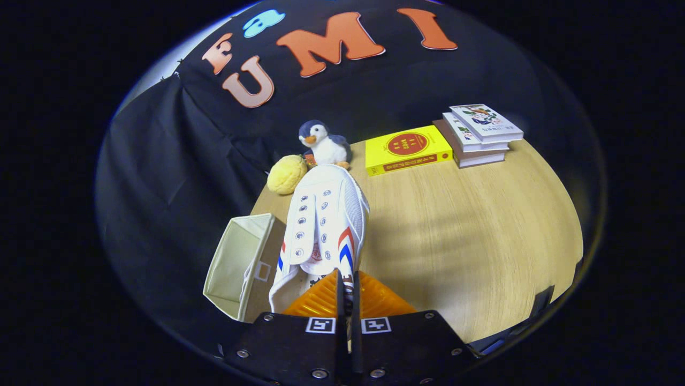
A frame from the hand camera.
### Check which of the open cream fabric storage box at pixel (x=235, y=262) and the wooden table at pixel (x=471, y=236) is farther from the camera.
the open cream fabric storage box

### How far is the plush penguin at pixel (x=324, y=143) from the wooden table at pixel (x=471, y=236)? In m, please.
0.506 m

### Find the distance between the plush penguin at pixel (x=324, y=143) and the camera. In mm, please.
541 mm

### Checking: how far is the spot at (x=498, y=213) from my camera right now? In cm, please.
27.5 cm

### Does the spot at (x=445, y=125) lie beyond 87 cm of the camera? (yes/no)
no

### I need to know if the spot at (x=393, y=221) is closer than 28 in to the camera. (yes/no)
yes

